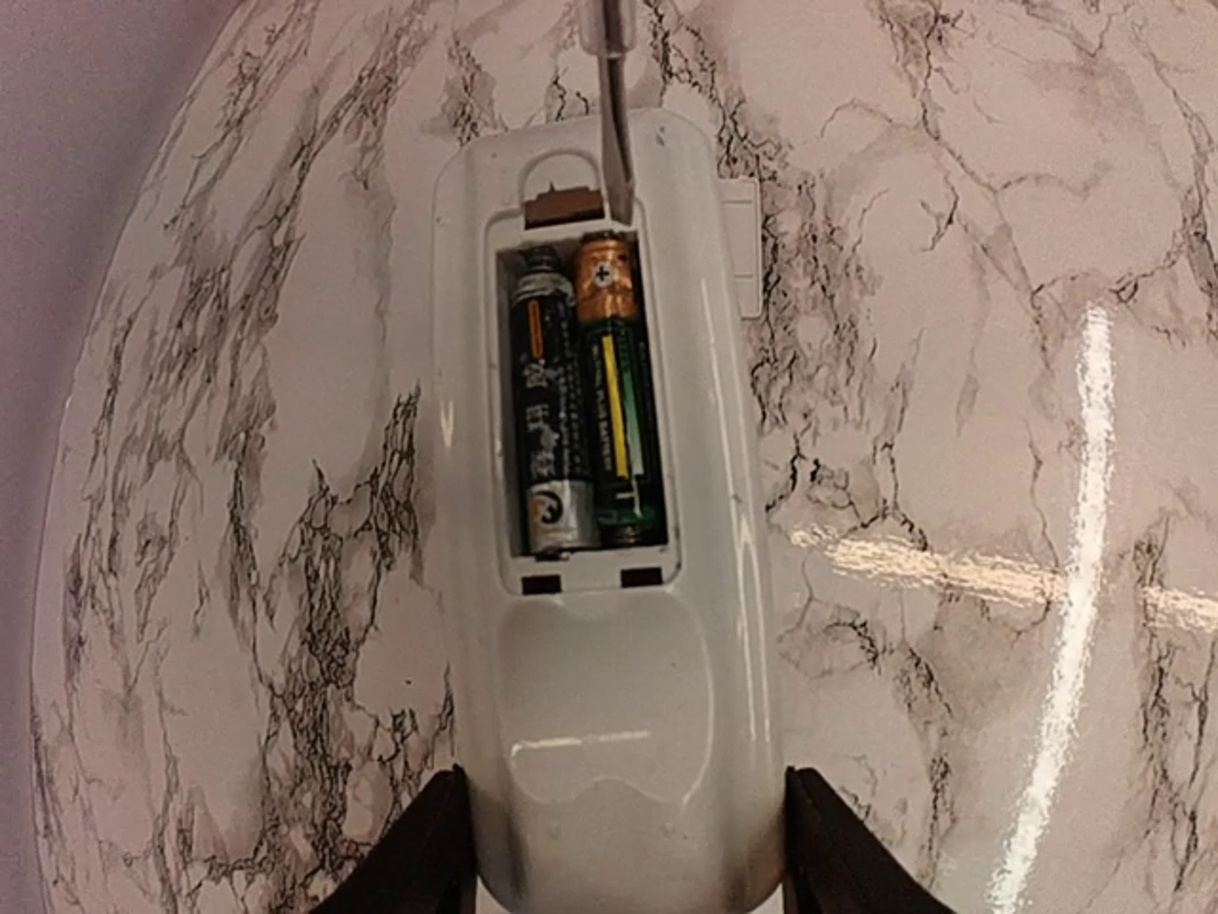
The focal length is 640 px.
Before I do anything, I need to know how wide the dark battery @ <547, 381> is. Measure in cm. 1.0 cm wide.
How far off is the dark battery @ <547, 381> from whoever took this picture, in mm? About 90 mm from the camera.
